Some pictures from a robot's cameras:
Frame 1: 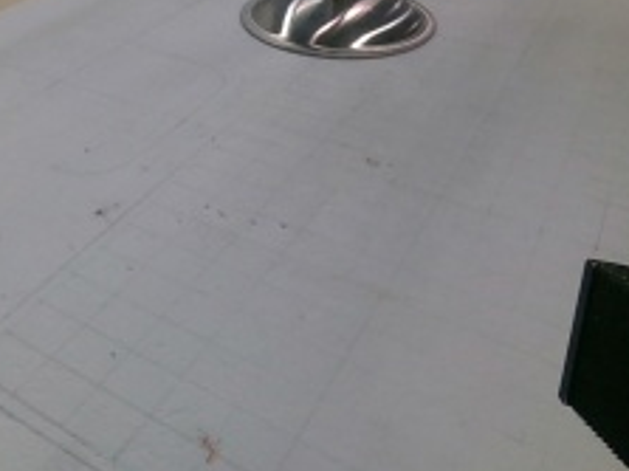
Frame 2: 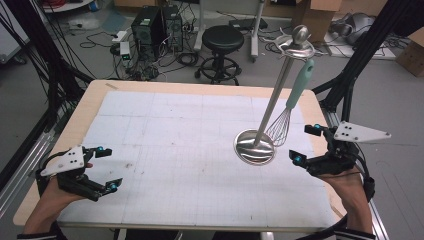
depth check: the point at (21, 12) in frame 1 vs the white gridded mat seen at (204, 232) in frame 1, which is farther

The point at (21, 12) in frame 1.

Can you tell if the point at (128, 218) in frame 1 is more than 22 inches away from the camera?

No.

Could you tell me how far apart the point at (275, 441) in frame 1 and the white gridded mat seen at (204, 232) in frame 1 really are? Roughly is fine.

4 inches.

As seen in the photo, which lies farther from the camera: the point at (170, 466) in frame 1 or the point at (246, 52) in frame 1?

The point at (246, 52) in frame 1.

